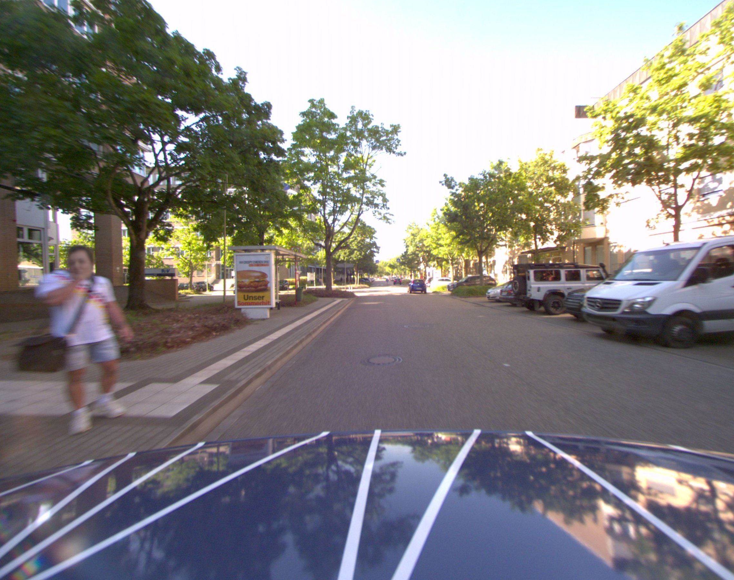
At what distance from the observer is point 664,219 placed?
14.7 metres

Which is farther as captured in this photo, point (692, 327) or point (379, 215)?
point (379, 215)

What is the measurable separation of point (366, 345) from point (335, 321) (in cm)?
476

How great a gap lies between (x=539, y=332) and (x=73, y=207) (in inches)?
564

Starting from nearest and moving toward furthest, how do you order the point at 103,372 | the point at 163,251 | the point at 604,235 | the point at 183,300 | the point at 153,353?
the point at 103,372 → the point at 153,353 → the point at 183,300 → the point at 604,235 → the point at 163,251

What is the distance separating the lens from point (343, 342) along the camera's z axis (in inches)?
316

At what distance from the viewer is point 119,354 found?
3069 mm

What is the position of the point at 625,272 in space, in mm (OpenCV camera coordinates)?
(6756, -460, 7384)

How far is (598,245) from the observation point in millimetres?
23517

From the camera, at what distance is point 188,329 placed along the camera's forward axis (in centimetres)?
685

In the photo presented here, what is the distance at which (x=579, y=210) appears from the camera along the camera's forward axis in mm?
22615

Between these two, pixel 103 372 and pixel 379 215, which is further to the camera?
pixel 379 215

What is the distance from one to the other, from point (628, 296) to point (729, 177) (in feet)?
53.4

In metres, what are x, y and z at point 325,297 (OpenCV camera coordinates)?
(-3.04, 0.53, 22.17)

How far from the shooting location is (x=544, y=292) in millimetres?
11188

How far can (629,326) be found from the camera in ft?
20.0

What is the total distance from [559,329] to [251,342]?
9.04 m

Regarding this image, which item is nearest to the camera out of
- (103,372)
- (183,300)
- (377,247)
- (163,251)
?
(103,372)

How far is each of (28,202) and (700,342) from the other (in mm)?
20005

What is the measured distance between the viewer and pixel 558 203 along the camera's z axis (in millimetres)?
22552

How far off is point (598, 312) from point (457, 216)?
47.4 feet

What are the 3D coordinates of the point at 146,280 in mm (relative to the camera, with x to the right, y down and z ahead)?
(-42873, -2014, 59111)

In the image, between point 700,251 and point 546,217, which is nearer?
point 700,251
